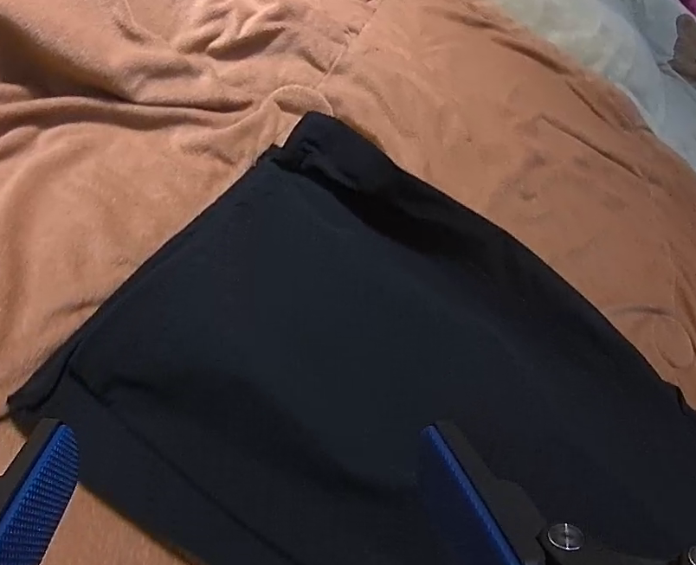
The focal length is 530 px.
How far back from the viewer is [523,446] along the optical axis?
0.938 feet

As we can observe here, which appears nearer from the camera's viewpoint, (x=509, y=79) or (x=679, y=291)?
(x=679, y=291)

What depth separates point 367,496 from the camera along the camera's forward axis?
0.763 ft

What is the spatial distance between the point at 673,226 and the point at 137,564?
0.598 metres

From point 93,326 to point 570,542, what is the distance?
0.219 meters

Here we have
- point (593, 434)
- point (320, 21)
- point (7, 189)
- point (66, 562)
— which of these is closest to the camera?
point (66, 562)

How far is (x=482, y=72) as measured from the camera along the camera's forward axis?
53.8 centimetres

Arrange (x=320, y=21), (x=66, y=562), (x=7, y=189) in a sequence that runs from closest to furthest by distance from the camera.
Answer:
1. (x=66, y=562)
2. (x=7, y=189)
3. (x=320, y=21)

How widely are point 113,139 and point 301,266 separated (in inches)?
5.79

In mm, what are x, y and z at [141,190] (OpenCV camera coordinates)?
(-121, -55, 296)

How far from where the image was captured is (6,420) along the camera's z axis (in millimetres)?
189

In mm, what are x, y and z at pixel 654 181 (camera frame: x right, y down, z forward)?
(384, -120, 574)

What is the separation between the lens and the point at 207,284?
0.269 metres

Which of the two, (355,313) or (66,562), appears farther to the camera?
(355,313)

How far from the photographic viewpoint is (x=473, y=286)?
342 mm

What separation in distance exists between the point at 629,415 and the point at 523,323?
4.32 inches

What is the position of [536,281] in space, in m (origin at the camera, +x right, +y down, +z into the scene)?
(0.123, -0.001, 0.333)

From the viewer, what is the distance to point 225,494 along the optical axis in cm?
20.8

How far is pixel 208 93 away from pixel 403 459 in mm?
261

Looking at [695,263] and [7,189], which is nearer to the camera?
[7,189]

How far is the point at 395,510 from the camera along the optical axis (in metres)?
0.233

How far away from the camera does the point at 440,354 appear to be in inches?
11.82

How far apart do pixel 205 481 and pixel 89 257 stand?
13.1 centimetres
